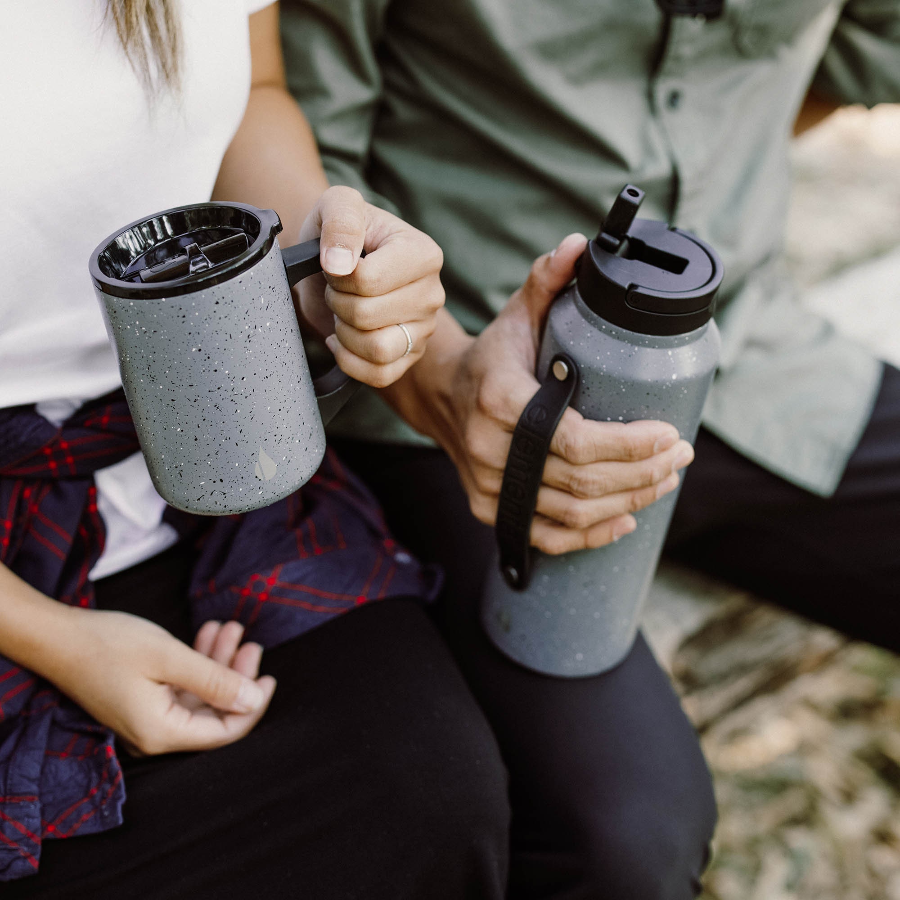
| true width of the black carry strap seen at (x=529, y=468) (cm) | 2 |
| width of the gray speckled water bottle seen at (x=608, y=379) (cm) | 9 |
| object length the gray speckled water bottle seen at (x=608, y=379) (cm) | 25 |
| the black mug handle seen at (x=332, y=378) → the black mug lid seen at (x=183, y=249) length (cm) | 11 |
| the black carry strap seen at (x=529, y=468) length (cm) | 13 |
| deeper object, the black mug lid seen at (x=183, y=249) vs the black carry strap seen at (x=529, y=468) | black carry strap |
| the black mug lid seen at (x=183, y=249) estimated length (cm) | 9 |
